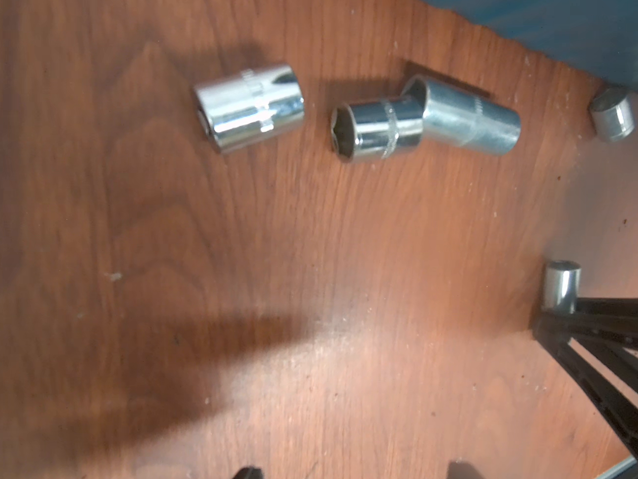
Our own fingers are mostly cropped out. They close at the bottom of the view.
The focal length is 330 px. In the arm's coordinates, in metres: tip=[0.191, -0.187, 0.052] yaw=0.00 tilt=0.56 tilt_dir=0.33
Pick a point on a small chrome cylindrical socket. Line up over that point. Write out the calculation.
Small chrome cylindrical socket: pixel (248, 105)
Going straight down, the gripper lands at: (305, 391)
Gap right in the picture ~ -0.017 m
Gap up in the picture ~ 0.091 m
Picture right, in the arm's axes = (cos(yaw), sin(yaw)) = (cos(0.00), sin(0.00)) = (1.000, 0.000)
Picture up, in the arm's axes = (-sin(yaw), cos(yaw)) = (0.000, 1.000)
Move = gap right * picture right + gap up * picture up = -0.017 * (1.000, 0.000) + 0.091 * (0.000, 1.000) = (-0.017, 0.091) m
Target = tip + move = (0.191, -0.187) + (-0.017, 0.091) = (0.174, -0.096) m
Distance to move = sqrt((-0.017)**2 + 0.091**2) = 0.093 m
Lined up to begin with (within 0.02 m)? 0.093 >= 0.02, so no
